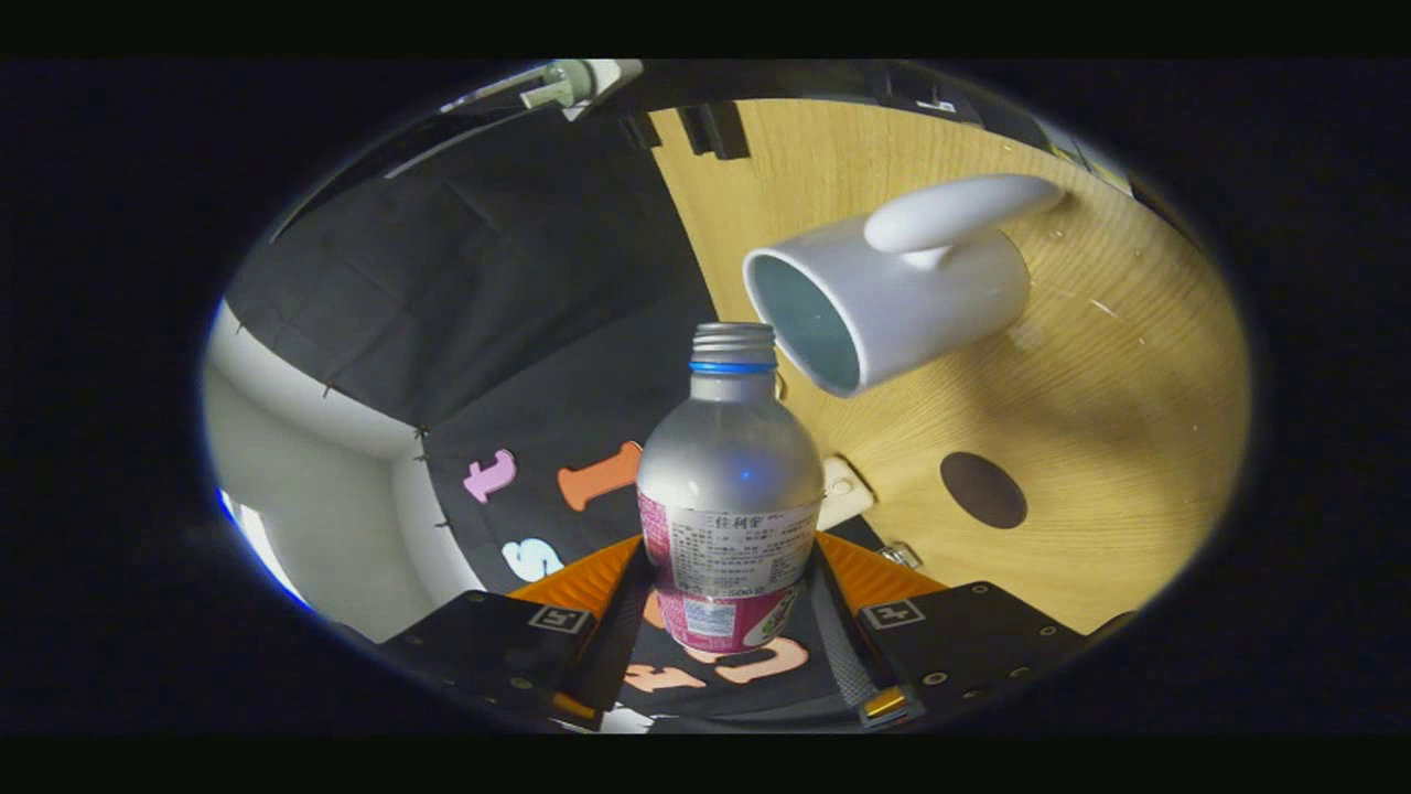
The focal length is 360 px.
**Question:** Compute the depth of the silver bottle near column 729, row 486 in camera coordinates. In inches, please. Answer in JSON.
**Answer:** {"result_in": 3.8}

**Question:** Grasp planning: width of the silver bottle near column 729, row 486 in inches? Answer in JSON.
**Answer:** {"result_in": 2.3}

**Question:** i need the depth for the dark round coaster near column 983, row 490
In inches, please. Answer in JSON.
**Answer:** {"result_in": 8.2}

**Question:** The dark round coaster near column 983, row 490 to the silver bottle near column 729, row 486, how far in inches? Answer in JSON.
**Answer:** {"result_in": 9.1}

